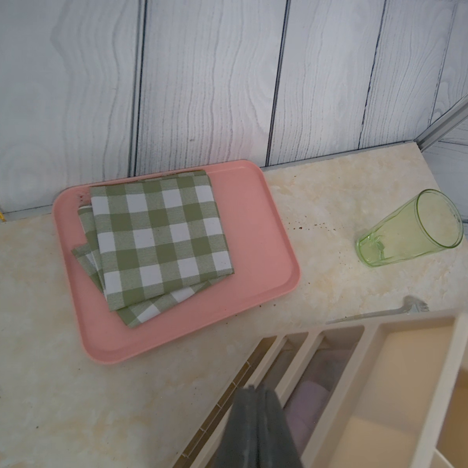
Query: how wide is the green translucent cup at (407, 231), more than 160 millimeters? Reply YES or NO.
Result: NO
Query: Work out how far the folded green checked cloth at (160, 238) is from the green translucent cup at (407, 231). (in mm) A rough figure will do.
Result: 338 millimeters
Query: what is distance of the folded green checked cloth at (160, 238) to the camera
(in mm) A rough figure will do.
Result: 348 millimeters
